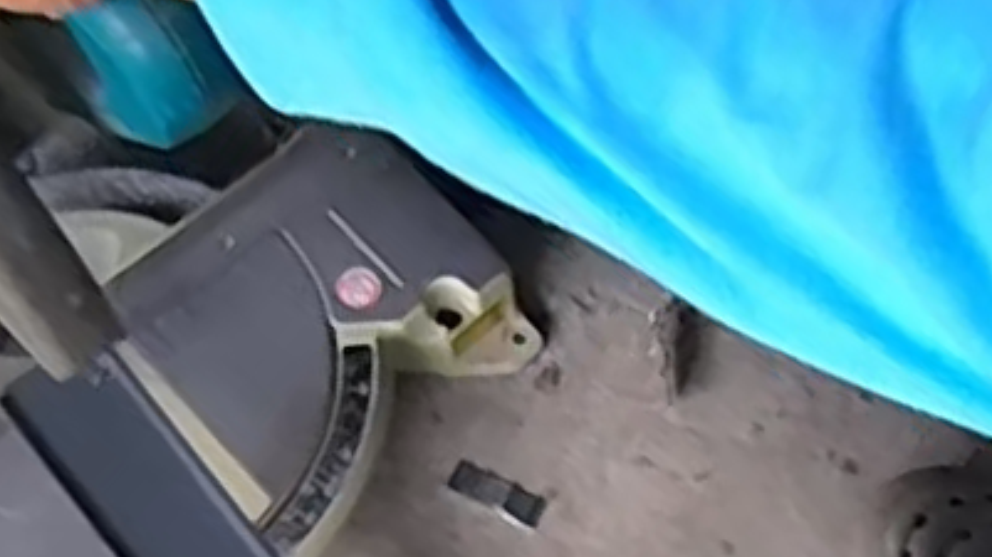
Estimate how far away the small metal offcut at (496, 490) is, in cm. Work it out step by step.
Opposite edges: (452, 469), (542, 516)
Physical span: about 6.3 cm
Span in pixels = sqrt((542 - 452)^2 + (516 - 469)^2) = 102 px
Focal length: about 1400 px
Distance from the camera = focal length * physical span / span in pixels = 1400 * 6.3 / 102 = 86.5 cm
